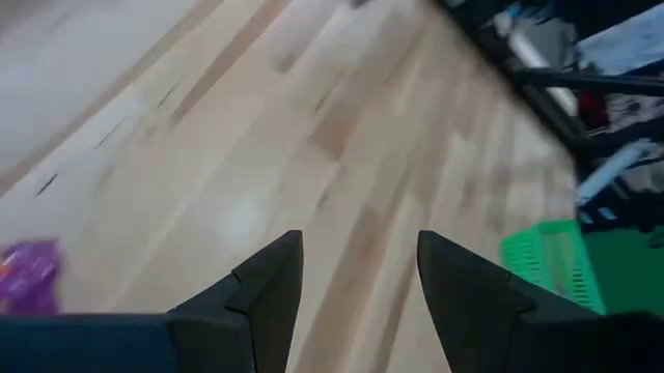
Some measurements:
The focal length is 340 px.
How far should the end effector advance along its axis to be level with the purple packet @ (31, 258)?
approximately 73 millimetres
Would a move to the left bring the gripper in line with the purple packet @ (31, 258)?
yes
